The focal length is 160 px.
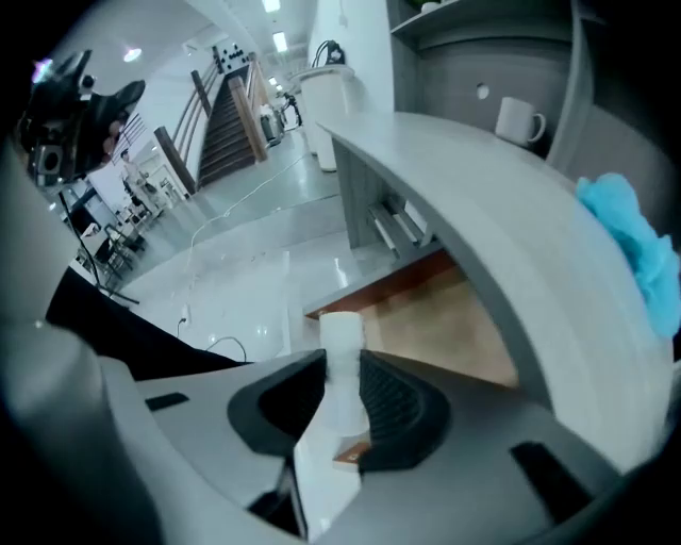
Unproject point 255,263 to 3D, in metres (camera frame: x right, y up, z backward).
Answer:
(-0.648, 0.061, -1.073)

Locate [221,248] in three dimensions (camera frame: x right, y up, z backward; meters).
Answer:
(-0.889, 0.168, -0.983)

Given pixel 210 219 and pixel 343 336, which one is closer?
pixel 343 336

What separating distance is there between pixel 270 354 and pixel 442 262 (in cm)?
84.0

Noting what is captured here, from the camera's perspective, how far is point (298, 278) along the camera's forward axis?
976 mm

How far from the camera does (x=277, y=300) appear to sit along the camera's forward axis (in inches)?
34.92

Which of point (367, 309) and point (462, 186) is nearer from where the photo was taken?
point (462, 186)

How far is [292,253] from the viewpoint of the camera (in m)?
1.104

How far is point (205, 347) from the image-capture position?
71.9 cm

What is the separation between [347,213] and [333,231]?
347 mm

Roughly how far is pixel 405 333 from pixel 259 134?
3096 millimetres

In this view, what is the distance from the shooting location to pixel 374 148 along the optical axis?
0.402ft

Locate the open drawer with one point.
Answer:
(431, 320)

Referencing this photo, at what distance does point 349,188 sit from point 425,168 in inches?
28.78

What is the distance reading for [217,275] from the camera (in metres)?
1.043

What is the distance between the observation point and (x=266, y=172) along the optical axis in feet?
4.996

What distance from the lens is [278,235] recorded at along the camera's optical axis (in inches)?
42.13

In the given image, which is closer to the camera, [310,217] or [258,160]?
[310,217]
